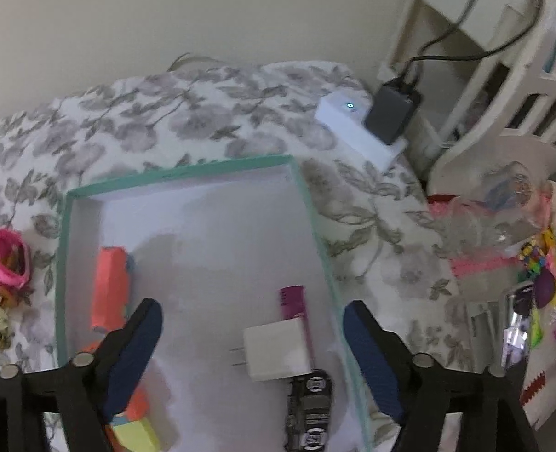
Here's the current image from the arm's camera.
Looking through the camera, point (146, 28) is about 30.9 cm away.
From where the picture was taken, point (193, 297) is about 22.4 cm away.
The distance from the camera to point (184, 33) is 33.8 cm.
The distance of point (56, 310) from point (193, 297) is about 12.1 cm.
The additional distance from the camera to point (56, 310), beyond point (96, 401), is 11.9 cm.
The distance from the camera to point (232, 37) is 36.7 cm.
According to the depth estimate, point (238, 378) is 19.9 cm from the camera.
